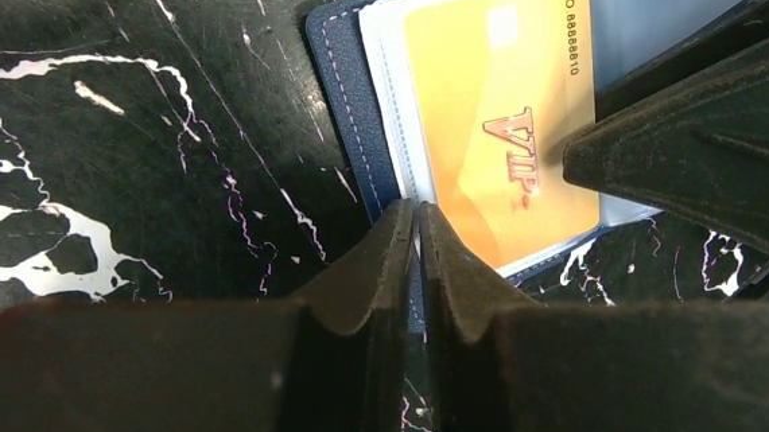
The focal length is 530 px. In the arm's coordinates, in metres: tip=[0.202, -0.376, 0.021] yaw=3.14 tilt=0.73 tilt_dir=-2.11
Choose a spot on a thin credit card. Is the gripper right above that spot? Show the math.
Thin credit card: pixel (501, 57)
Where the gripper would land: (414, 214)
Offset right in the image ≈ 0.022 m
Offset up in the image ≈ 0.044 m
Image right, in the arm's axes = (cos(yaw), sin(yaw)) = (cos(3.14), sin(3.14)) = (-1.000, 0.002)
Image up, in the arm's axes = (-sin(yaw), cos(yaw)) = (-0.002, -1.000)
Move = offset right × image right + offset up × image up = 0.022 × (-1.000, 0.002) + 0.044 × (-0.002, -1.000) = (-0.022, -0.044) m
Goal = tip + move = (0.202, -0.376) + (-0.022, -0.044) = (0.180, -0.420) m
Length of the move = √((-0.022)² + (-0.044)²) = 0.049 m
Lined up (within 0.02 m)? 0.049 ≥ 0.02, so no
